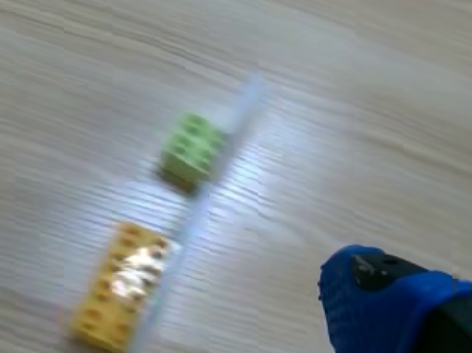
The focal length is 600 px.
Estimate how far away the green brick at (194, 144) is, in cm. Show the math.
Physical size ≈ 4.0 cm
Edges: (177, 182), (206, 120)
Size in the image = √((206 - 177)² + (182 - 120)²) = 68 px
Depth = focal length · physical size / size in the image = 600 · 4.0 / 68 = 35.3 cm
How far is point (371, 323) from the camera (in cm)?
10.3
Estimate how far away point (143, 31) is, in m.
0.39
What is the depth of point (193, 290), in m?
0.34
